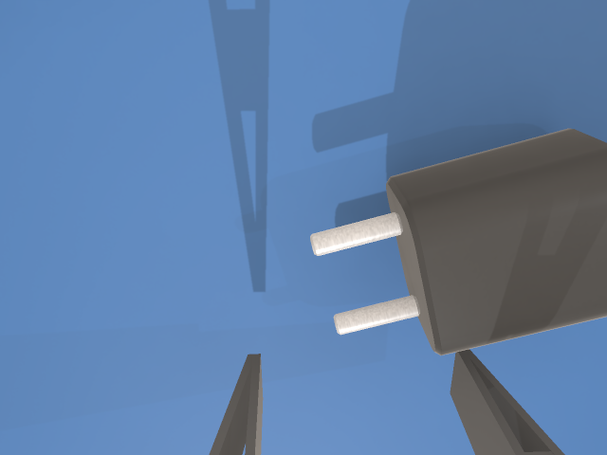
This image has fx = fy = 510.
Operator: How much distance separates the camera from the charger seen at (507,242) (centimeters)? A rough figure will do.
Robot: 8cm
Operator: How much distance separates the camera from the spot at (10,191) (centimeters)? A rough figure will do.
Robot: 10cm
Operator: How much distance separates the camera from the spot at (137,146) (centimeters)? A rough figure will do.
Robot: 10cm
